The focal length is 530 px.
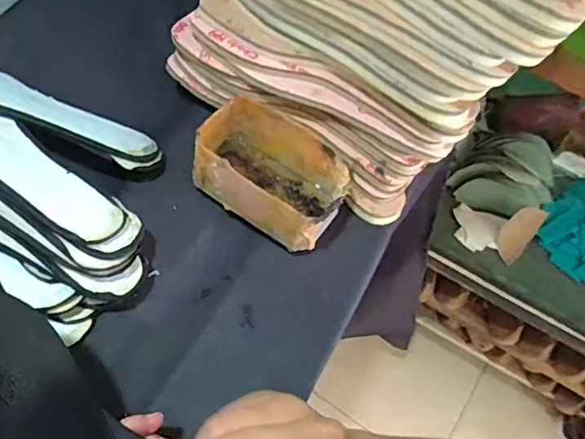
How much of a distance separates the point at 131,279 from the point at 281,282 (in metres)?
0.128

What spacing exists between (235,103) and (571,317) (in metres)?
0.623

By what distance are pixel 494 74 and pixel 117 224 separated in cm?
28.8

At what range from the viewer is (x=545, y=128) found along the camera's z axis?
0.996 metres

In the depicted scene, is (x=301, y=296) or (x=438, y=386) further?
(x=438, y=386)

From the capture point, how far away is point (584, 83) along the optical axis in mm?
705

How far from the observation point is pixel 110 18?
581 mm

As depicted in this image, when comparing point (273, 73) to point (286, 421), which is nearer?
point (286, 421)

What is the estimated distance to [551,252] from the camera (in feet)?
2.863

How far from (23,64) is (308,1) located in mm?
306

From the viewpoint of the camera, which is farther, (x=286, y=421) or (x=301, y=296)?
(x=301, y=296)

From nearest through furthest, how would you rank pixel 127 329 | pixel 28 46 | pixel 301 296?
pixel 127 329, pixel 301 296, pixel 28 46

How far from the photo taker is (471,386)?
4.686ft

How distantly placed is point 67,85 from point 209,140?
0.584ft

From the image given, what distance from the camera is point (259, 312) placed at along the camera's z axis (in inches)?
17.10

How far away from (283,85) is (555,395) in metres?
1.042

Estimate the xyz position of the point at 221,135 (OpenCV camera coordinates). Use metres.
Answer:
(-0.068, -0.072, 0.474)

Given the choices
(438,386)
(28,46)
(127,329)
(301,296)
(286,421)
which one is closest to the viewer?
(286,421)

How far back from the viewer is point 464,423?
1424 mm

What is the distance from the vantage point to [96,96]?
514 mm

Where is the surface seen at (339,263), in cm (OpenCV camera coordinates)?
(3.6, 4.1, 47.6)

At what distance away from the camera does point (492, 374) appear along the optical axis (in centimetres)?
141.1

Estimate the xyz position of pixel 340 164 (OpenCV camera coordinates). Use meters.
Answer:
(0.034, -0.042, 0.452)
